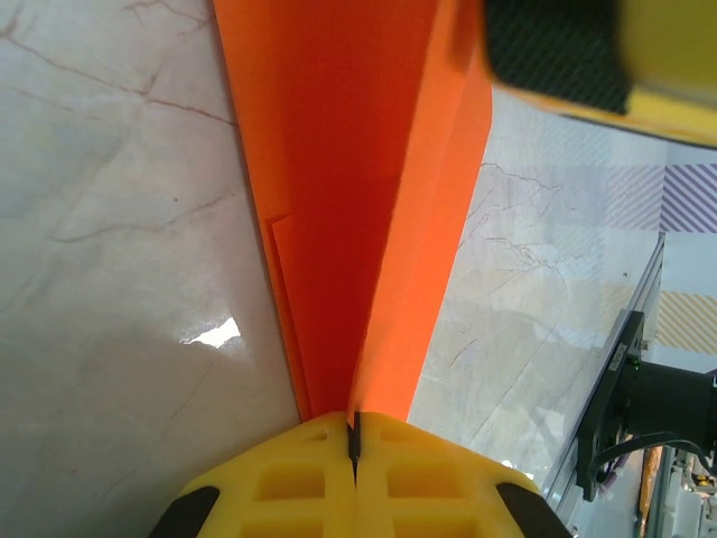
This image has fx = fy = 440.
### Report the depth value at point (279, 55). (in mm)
70 mm

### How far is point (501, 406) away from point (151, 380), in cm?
14.9 cm

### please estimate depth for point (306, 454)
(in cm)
7.1 cm

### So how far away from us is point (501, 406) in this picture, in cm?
17.6 cm

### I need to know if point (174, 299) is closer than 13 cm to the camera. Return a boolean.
true

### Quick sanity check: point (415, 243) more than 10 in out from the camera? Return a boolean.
false

